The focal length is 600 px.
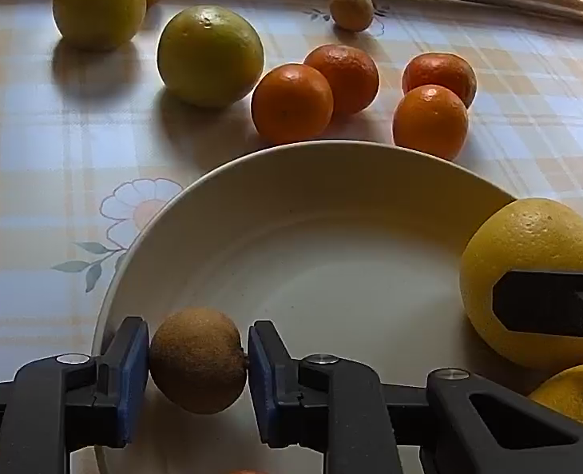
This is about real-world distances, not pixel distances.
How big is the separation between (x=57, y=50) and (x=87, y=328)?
0.15 m

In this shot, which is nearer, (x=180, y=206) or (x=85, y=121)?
(x=180, y=206)

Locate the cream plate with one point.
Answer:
(206, 203)

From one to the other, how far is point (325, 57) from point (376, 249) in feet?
0.32

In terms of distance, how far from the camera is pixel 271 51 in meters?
0.31

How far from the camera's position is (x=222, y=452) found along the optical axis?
0.16 meters

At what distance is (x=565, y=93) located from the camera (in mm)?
370

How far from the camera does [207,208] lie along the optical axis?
0.20 metres

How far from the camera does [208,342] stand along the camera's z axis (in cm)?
14.0

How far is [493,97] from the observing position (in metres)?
0.34

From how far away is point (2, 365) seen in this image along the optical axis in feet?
0.54

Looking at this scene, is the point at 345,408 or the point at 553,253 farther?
the point at 553,253

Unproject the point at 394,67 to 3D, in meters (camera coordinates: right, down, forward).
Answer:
(0.062, -0.096, 0.332)

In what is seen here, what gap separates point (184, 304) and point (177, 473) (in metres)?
0.06

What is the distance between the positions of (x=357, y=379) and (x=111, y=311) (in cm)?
8.2

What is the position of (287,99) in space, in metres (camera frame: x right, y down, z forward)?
(-0.001, -0.056, 0.240)

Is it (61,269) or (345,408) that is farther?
(61,269)

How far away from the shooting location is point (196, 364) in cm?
13.9
